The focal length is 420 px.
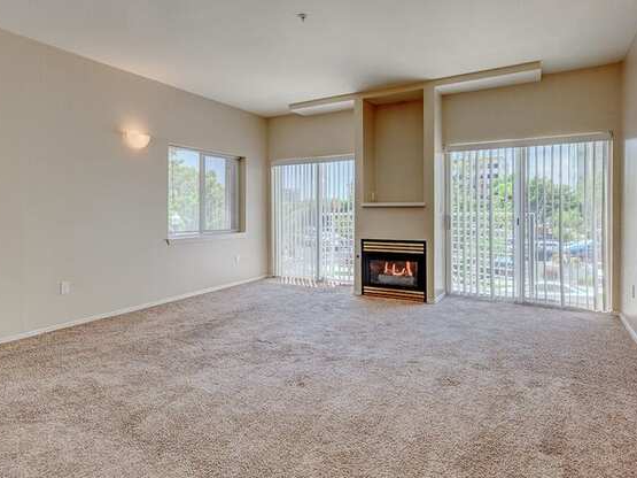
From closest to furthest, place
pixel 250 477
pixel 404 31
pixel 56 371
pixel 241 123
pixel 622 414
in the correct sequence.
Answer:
pixel 250 477, pixel 622 414, pixel 56 371, pixel 404 31, pixel 241 123

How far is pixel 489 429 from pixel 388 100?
4548mm

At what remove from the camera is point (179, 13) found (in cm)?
333

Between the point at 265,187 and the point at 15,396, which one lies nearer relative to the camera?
the point at 15,396

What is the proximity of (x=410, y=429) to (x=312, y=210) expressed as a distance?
15.7 ft

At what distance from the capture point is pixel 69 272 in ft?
13.5

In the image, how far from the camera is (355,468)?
183cm

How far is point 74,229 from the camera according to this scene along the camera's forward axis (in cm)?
414

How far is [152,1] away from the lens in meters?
3.15

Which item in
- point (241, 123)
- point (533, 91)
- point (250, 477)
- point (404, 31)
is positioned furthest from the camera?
point (241, 123)

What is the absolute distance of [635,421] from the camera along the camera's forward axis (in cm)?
227

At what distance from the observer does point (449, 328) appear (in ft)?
13.4

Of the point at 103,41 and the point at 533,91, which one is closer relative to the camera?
the point at 103,41

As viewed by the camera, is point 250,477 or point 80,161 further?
point 80,161

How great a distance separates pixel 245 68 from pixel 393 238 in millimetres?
2714

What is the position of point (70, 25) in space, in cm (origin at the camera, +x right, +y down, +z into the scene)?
(-209, -180, 350)

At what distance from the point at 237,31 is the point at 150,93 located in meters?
1.77

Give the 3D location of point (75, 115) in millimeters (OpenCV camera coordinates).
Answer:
(-2420, -1226, 4121)

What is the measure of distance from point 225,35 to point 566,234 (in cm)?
419

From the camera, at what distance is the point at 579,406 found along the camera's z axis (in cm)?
244

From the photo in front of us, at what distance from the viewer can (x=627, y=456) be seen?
1.94 metres

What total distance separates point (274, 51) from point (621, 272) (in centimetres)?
427

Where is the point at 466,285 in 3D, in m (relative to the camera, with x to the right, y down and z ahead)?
(1.90, 0.60, 5.54)
